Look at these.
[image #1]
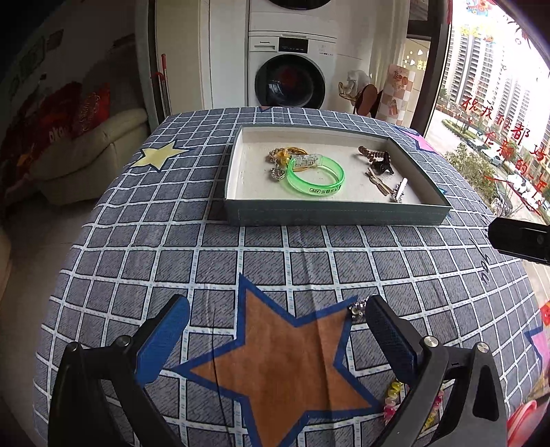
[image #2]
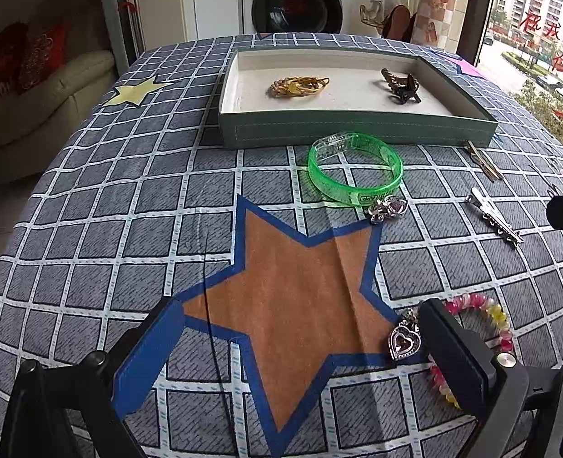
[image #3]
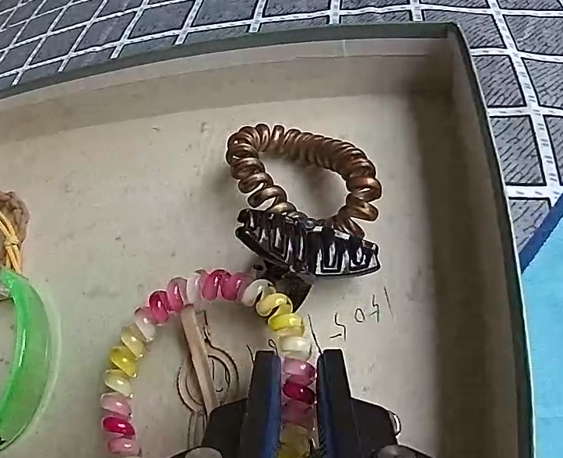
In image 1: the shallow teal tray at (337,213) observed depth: 8 inches
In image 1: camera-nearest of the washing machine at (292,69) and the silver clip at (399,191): the silver clip
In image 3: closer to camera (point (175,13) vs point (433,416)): point (433,416)
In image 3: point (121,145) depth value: 8 inches
